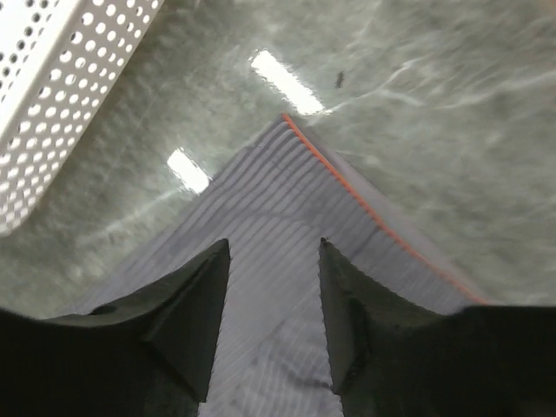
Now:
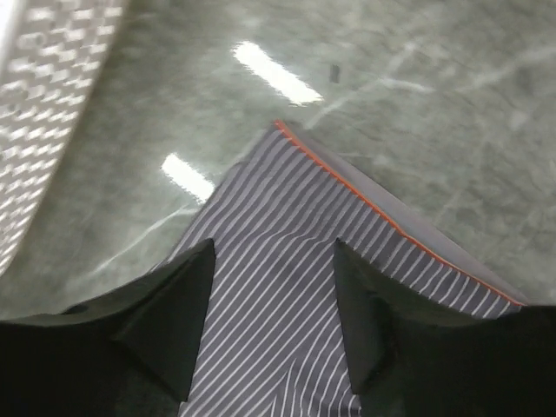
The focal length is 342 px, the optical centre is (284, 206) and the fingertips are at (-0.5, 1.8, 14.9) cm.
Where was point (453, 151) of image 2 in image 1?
[435, 159]
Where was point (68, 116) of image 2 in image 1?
[99, 91]
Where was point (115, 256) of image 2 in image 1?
[124, 220]
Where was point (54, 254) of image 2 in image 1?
[69, 213]
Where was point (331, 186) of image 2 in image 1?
[325, 176]
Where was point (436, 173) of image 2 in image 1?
[418, 176]
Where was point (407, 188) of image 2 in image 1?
[391, 187]
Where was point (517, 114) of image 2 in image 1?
[493, 133]
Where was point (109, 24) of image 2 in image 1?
[145, 14]
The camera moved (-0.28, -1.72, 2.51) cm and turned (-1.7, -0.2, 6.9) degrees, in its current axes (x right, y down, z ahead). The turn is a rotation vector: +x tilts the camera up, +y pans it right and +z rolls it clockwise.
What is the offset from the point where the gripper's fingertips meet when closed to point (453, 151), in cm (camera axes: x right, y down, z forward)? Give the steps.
Same point in image 1: (435, 159)
Lens distortion: small
Without the rotation = (435, 159) rotated by (1.7, 0.2, -6.9) degrees = (430, 131)
Shift in x = 430 - 453 = -23 px
Pixels from centre = 430 - 284 = 146 px
Depth = (focal length * move right - pixels from centre * move ahead) / shift = (342 * (-0.28) - 146 * 2.51) / (-23) = (-95.76 - 366.46) / (-23) = -462.22 / (-23) = 20.1 cm
Right of the camera = (x - centre x) * depth / focal length = (453 - 284) * 20.1 / 342 = 9.9 cm
Down from the camera = (y - centre y) * depth / focal length = (151 - 206) * 20.1 / 342 = -3.2 cm
Offset = (right, down, depth) - fingertips = (9.9, -3.2, 20.1) - (-0.5, 1.8, 14.9) = (10.4, -5.0, 5.2) cm
Would the fingertips close on that exact spot? no
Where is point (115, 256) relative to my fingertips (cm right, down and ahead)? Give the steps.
Same point in image 1: (124, 220)
Lens distortion: small
Without the rotation = (124, 220) rotated by (1.7, 0.2, -6.9) degrees = (128, 229)
Shift in y = 229 - 256 = -27 px
Pixels from centre = 229 - 206 = 23 px
Depth = (focal length * move down - pixels from centre * move ahead) / shift = (342 * (-1.72) - 23 * 2.51) / (-27) = (-588.24 - 57.73) / (-27) = -645.97 / (-27) = 23.9 cm
Right of the camera = (x - centre x) * depth / focal length = (115 - 284) * 23.9 / 342 = -11.8 cm
Down from the camera = (y - centre y) * depth / focal length = (256 - 206) * 23.9 / 342 = 3.5 cm
Offset = (right, down, depth) - fingertips = (-11.8, 3.5, 23.9) - (-0.5, 1.8, 14.9) = (-11.3, 1.7, 9.0) cm
Would the fingertips close on that exact spot? no
